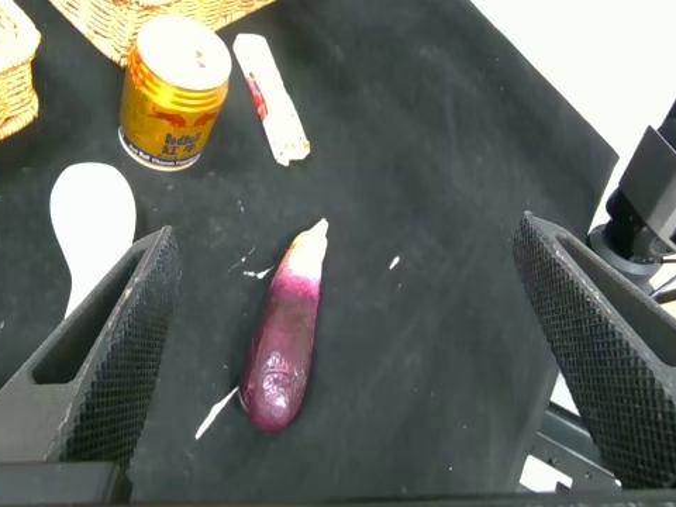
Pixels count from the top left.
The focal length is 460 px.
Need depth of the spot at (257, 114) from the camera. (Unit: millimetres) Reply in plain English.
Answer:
The z-distance from the camera to the spot at (257, 114) is 395 millimetres.
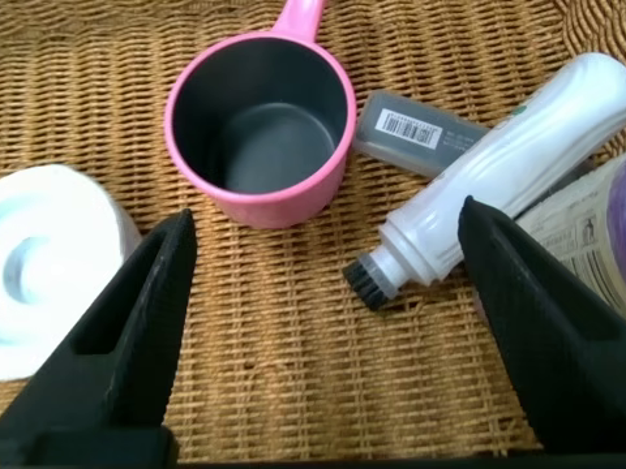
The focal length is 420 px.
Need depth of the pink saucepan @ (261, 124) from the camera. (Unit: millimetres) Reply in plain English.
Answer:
The z-distance from the camera to the pink saucepan @ (261, 124) is 232 millimetres.
